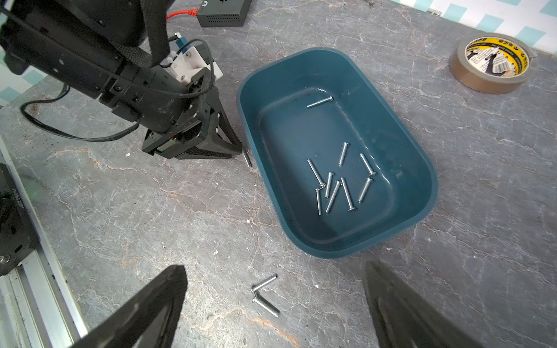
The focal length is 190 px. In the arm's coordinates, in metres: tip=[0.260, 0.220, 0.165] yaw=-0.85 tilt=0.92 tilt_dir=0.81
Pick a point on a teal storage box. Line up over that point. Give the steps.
Teal storage box: at (421, 169)
Where the gripper would land: (288, 274)
Offset right in the image ≈ 0.145 m
Offset up in the image ≈ 0.095 m
Image right, in the arm's axes = (cos(yaw), sin(yaw)) = (cos(-0.85), sin(-0.85)) = (0.660, -0.751)
Image up, in the arm's axes = (-sin(yaw), cos(yaw)) = (0.751, 0.660)
Move = offset right × image right + offset up × image up = 0.145 × (0.660, -0.751) + 0.095 × (0.751, 0.660) = (0.167, -0.046) m
Target = tip + move = (0.260, 0.220) + (0.167, -0.046) = (0.427, 0.174) m
Length of the move = √(0.167² + (-0.046)²) = 0.173 m
Lined up already (within 0.02 m)? 0.173 ≥ 0.02, so no
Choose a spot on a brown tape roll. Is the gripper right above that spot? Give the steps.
Brown tape roll: at (491, 63)
Where the gripper would land: (288, 274)
Offset right in the image ≈ 0.319 m
Offset up in the image ≈ 0.274 m
Image right, in the arm's axes = (cos(yaw), sin(yaw)) = (cos(-0.85), sin(-0.85)) = (0.660, -0.751)
Image up, in the arm's axes = (-sin(yaw), cos(yaw)) = (0.751, 0.660)
Move = offset right × image right + offset up × image up = 0.319 × (0.660, -0.751) + 0.274 × (0.751, 0.660) = (0.416, -0.059) m
Target = tip + move = (0.260, 0.220) + (0.416, -0.059) = (0.676, 0.161) m
Length of the move = √(0.416² + (-0.059)²) = 0.420 m
Lined up (within 0.02 m)? 0.420 ≥ 0.02, so no
